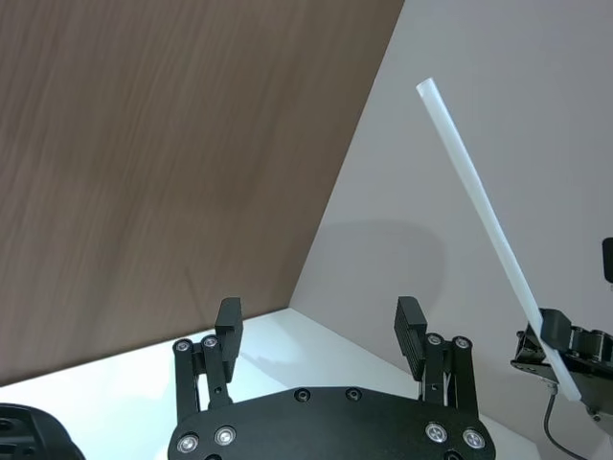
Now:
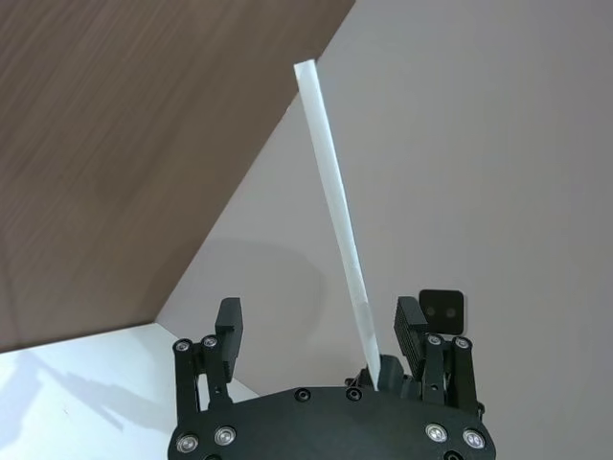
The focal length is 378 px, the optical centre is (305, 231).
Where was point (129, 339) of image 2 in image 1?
[270, 323]
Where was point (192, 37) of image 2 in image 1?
[271, 49]
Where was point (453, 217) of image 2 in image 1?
[577, 156]
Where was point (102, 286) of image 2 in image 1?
[239, 279]
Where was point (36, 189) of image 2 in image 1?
[178, 206]
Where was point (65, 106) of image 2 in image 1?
[185, 137]
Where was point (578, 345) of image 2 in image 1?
out of view
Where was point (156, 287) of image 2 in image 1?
[284, 275]
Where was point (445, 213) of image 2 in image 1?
[566, 154]
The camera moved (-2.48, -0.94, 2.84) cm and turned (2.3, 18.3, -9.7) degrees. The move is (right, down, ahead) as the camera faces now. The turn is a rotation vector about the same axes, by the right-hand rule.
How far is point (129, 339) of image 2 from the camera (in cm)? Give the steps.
In image 1: (270, 323)
Lens distortion: small
Without the rotation = (270, 323) rotated by (-2.3, -18.3, 9.7) degrees = (121, 330)
Disparity in y = 330 - 339 = -9 px, too small to triangulate
Estimated depth ≈ 61.1 cm
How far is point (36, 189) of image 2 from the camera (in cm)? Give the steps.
In image 1: (178, 206)
Lens distortion: small
Without the rotation = (178, 206) rotated by (-2.3, -18.3, 9.7) degrees = (29, 182)
Disparity in x = 29 - 36 = -7 px, too small to triangulate
Estimated depth ≈ 33.4 cm
